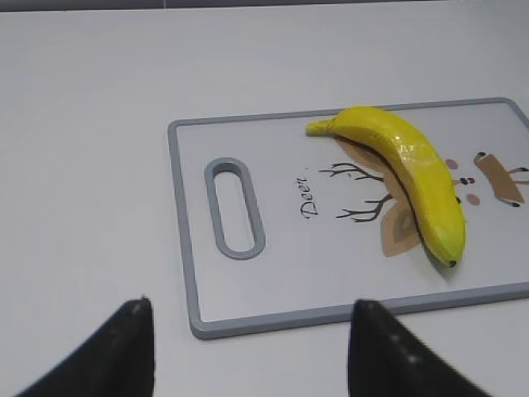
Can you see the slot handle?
yep
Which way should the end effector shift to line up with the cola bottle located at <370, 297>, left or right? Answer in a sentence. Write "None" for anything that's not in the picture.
None
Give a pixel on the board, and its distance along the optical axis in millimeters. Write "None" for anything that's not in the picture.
<191, 237>, 423 millimeters
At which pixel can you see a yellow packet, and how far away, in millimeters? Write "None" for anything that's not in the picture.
None
